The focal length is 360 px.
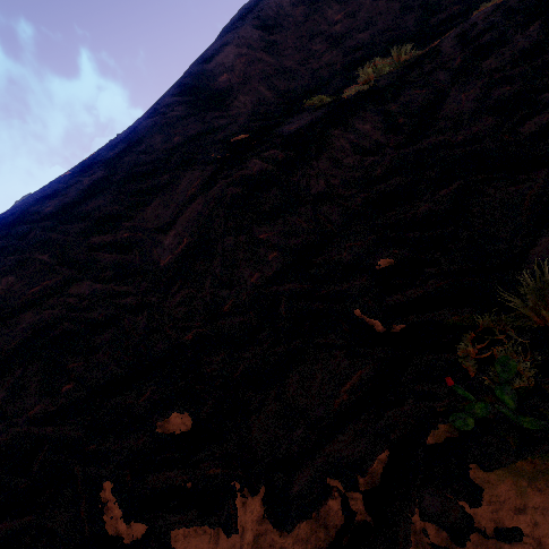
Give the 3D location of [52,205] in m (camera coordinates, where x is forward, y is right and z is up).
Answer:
(7.43, -4.58, 1.47)

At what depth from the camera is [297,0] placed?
9.90 m

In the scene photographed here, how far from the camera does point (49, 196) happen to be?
25.9 ft

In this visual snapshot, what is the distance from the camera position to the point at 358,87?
6.69m

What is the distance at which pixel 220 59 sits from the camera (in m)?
9.42

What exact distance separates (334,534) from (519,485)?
1276 millimetres

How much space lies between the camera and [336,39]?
9227 millimetres

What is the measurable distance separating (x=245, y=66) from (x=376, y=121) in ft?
16.9

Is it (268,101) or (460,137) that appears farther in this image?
(268,101)

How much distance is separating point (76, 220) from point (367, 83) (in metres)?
6.34

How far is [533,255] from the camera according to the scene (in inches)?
152

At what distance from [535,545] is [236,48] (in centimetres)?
1105

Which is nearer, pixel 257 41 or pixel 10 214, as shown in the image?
pixel 10 214

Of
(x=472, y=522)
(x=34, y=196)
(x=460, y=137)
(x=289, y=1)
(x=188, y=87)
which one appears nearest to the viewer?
(x=472, y=522)

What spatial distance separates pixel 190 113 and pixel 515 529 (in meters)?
9.09

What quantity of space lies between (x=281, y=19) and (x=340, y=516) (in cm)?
1147

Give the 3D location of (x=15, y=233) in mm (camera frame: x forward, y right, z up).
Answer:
(6896, -4927, 820)

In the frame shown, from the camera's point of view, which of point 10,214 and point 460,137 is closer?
point 460,137

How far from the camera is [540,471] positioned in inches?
98.7

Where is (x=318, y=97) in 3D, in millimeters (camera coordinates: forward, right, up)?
(7352, 936, 3779)

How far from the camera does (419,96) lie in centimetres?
592

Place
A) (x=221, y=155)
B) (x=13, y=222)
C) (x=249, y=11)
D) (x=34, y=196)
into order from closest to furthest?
(x=221, y=155)
(x=13, y=222)
(x=34, y=196)
(x=249, y=11)

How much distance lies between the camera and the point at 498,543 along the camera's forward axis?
90.3 inches
